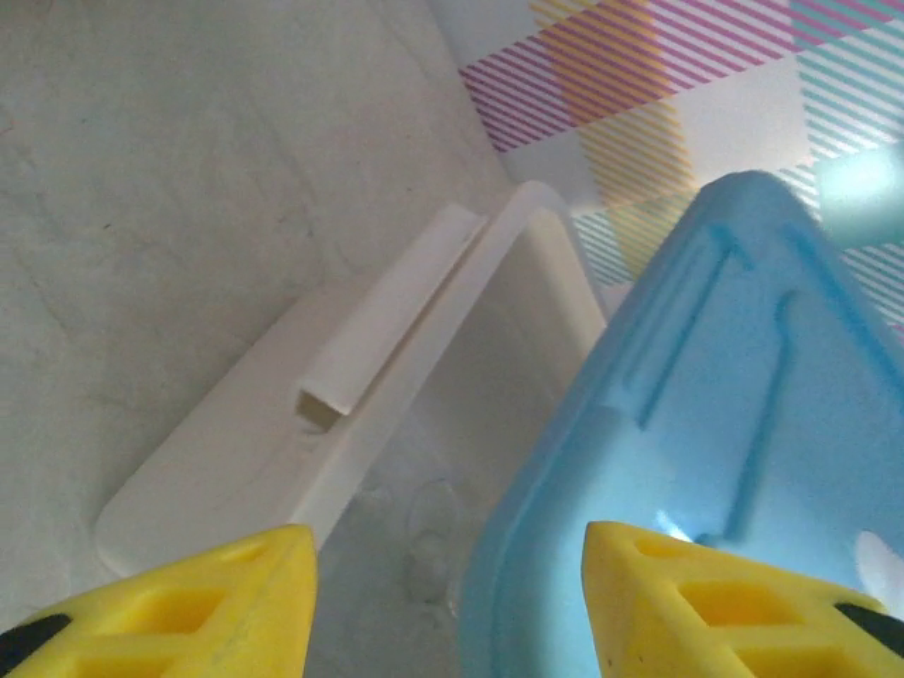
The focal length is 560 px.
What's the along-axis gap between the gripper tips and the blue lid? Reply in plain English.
7.0 centimeters more.
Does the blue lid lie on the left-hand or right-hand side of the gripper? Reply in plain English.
I'd say right.
